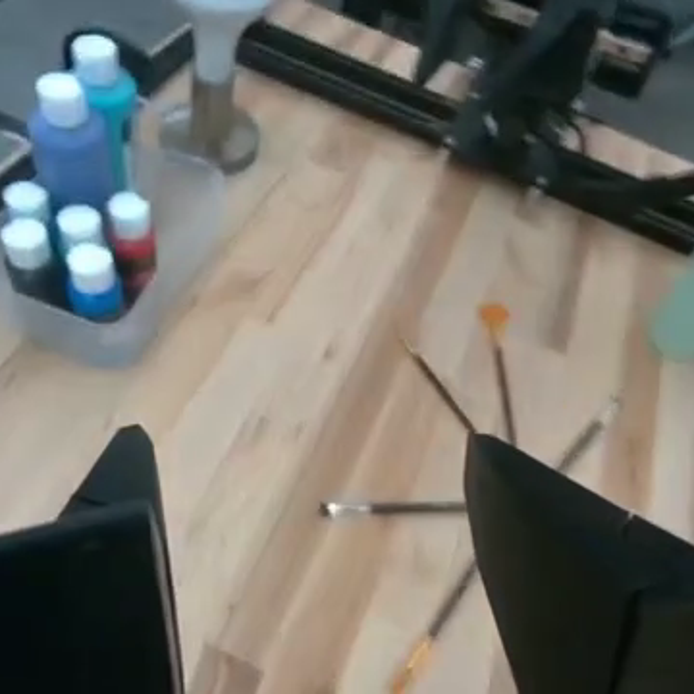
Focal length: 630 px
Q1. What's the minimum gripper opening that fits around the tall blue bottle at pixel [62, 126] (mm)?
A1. 47

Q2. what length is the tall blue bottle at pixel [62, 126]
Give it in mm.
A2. 82

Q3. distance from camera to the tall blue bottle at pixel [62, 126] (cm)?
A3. 39.6

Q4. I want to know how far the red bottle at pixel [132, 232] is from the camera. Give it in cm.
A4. 43.0

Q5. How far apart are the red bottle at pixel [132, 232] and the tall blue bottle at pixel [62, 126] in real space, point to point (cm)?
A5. 7.8

